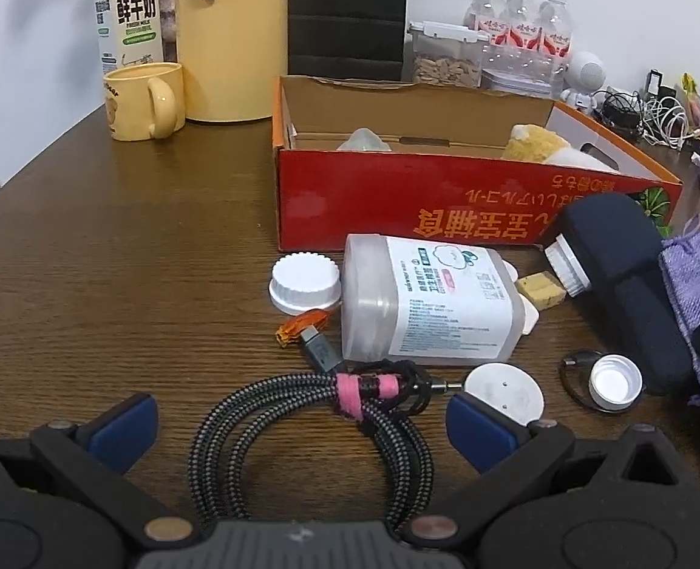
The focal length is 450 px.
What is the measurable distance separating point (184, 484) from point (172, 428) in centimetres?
2.9

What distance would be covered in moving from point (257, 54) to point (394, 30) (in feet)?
0.74

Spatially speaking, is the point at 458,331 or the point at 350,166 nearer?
the point at 458,331

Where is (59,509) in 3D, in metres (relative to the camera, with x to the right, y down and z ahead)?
(-0.044, 0.035, 0.053)

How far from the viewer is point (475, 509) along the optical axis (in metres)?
0.07

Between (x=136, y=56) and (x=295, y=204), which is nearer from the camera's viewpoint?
(x=295, y=204)

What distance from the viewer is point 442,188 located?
0.889 ft

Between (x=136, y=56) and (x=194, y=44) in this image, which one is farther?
(x=136, y=56)

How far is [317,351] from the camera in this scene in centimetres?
20.7

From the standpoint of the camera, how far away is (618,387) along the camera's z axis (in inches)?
7.97

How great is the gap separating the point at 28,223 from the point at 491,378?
14.24 inches

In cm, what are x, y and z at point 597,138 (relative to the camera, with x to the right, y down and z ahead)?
(26.0, -14.9, 40.3)

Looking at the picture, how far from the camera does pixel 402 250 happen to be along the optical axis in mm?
222

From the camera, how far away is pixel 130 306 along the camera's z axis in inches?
9.41

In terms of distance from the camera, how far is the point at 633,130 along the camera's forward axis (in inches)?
27.58

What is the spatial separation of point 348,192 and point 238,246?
8.4 centimetres

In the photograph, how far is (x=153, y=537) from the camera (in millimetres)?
54

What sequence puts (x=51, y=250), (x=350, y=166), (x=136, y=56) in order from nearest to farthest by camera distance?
(x=350, y=166), (x=51, y=250), (x=136, y=56)

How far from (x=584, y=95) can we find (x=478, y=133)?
410 mm

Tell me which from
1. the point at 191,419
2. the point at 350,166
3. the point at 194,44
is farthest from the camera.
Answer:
the point at 194,44

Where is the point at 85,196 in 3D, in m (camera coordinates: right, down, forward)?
(-0.231, -0.079, 0.345)

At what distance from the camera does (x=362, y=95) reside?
44.5 centimetres

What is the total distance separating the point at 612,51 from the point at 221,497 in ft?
3.13
